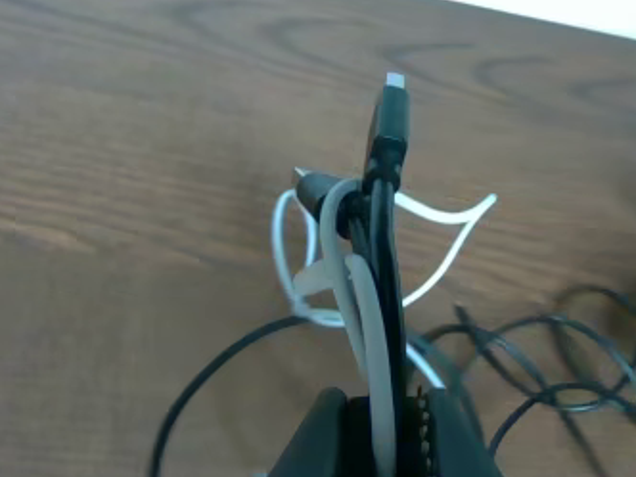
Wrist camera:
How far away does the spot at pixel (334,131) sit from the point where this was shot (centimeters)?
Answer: 52.5 centimeters
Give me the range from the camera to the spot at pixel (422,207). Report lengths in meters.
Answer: 0.496 meters
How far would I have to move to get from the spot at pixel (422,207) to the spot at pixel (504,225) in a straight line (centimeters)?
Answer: 7.2 centimeters
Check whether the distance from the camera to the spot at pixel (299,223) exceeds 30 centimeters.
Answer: yes
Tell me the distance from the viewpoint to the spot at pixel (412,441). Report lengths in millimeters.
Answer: 86 millimeters
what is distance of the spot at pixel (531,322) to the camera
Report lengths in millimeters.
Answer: 459 millimeters
